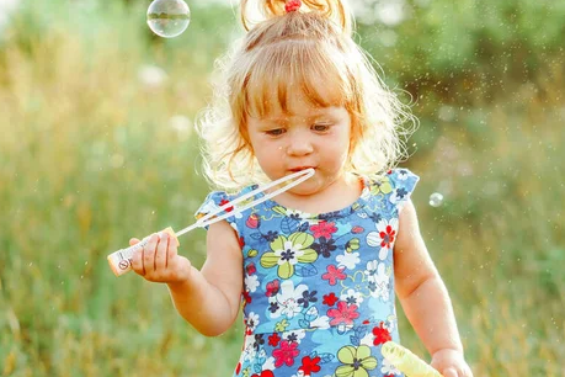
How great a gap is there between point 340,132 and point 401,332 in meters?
2.07

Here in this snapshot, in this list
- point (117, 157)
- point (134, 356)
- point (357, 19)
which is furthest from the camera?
point (357, 19)

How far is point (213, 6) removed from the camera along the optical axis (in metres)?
8.31

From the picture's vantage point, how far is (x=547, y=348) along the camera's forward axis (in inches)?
134

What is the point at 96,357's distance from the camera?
3.43 meters

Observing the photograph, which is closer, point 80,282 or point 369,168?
point 369,168

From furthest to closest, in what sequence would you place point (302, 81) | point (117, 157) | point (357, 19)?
1. point (357, 19)
2. point (117, 157)
3. point (302, 81)

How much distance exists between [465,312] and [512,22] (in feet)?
10.3

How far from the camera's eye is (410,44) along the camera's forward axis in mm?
6361

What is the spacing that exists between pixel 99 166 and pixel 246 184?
251 centimetres

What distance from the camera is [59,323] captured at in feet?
11.5

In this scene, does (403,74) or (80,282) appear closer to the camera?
(80,282)

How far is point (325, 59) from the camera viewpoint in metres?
1.93

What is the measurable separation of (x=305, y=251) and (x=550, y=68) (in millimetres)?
4368

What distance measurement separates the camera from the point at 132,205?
4.38 m

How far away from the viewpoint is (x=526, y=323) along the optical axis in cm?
372

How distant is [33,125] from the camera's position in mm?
4820

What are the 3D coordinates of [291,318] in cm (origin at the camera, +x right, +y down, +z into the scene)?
(2, 25, 187)

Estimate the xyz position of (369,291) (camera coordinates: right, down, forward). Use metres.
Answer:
(0.17, 0.20, 1.90)

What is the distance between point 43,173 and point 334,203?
2.71 metres

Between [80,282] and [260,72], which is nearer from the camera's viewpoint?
[260,72]

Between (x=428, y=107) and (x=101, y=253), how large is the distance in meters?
3.21

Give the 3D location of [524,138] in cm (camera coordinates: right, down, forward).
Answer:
(134, -27, 530)
